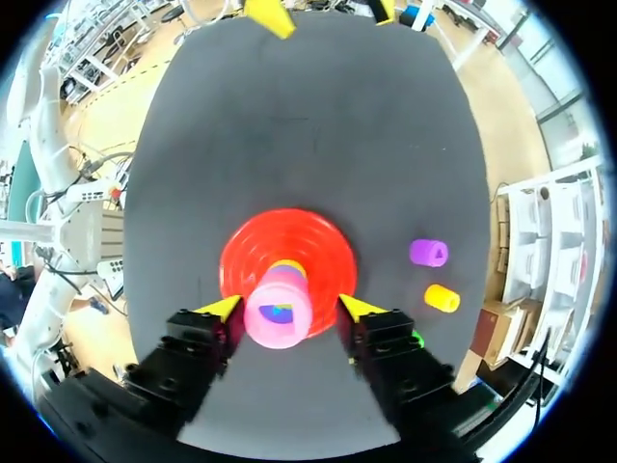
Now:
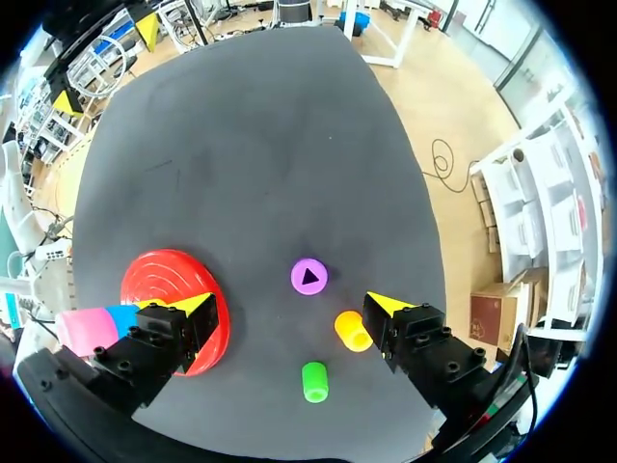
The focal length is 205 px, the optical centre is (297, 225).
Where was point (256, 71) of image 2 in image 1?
[383, 60]
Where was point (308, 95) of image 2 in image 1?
[429, 103]
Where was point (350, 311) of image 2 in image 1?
[438, 284]
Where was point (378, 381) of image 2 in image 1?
[436, 343]
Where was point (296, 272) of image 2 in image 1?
[432, 247]
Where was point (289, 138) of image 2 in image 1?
[418, 137]
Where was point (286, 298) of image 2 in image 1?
[403, 266]
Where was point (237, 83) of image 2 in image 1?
[367, 65]
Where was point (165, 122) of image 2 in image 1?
[286, 73]
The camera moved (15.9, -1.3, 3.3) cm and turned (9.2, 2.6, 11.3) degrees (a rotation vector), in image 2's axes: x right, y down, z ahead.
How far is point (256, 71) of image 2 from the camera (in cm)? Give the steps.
Match in image 1: (383, 60)
Lens distortion: too large to triangulate
Depth by eye: about 27.8 cm
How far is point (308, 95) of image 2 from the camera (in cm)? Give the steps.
Match in image 1: (429, 103)
Lens distortion: too large to triangulate
Depth by eye: about 26.2 cm
